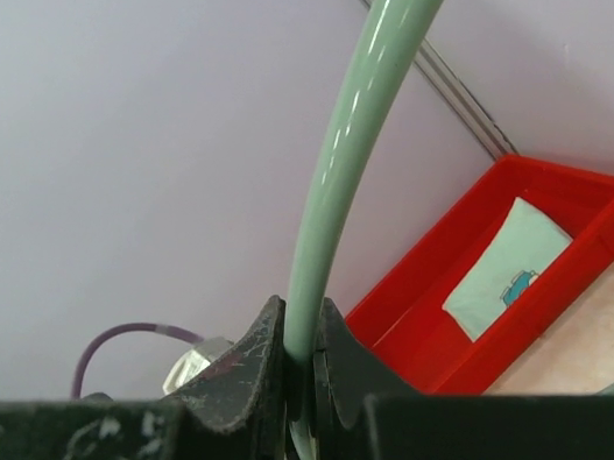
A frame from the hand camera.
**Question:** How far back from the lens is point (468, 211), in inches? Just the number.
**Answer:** 34.6

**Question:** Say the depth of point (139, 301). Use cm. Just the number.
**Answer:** 80.6

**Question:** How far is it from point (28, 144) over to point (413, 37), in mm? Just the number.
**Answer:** 767

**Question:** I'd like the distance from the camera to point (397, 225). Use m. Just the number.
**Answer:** 0.897

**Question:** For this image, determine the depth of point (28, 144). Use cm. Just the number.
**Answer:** 71.8

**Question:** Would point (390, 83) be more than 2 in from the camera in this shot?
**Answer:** Yes

